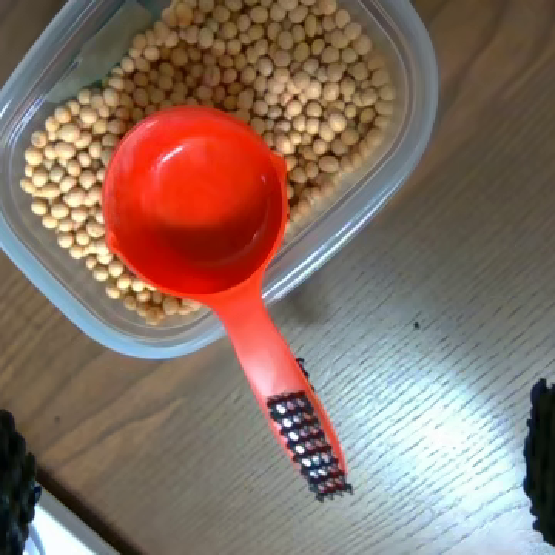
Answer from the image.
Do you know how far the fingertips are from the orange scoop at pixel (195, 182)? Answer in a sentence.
Right now, the orange scoop at pixel (195, 182) is 12 cm from the gripper tips.

